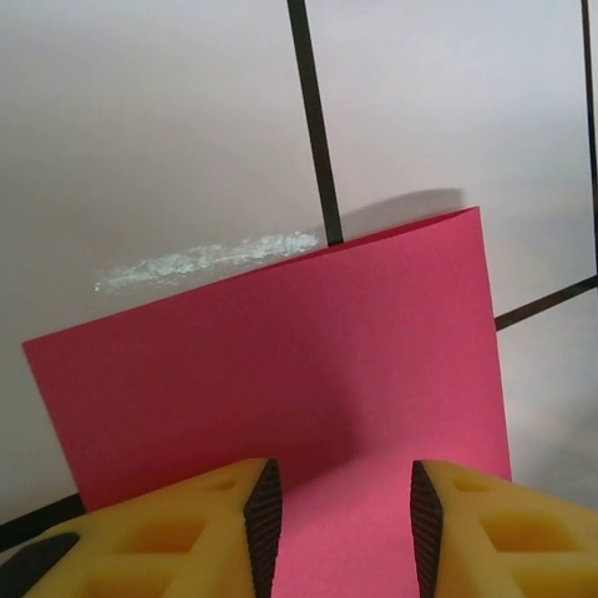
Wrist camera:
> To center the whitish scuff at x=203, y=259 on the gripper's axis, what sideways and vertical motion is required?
left 2.4 cm, then up 4.1 cm
